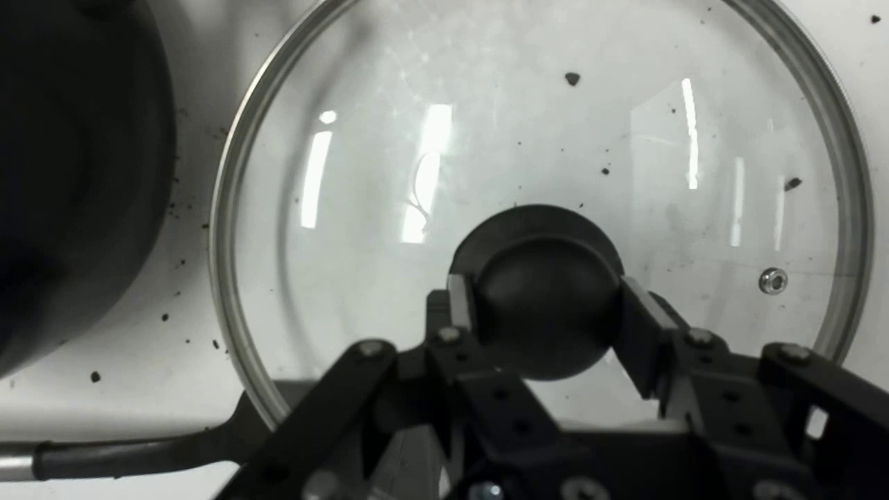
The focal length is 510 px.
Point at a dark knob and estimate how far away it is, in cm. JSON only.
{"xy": [546, 306], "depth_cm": 15.3}
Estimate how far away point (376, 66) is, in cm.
22.3
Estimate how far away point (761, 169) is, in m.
0.21
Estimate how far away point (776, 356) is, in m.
0.12
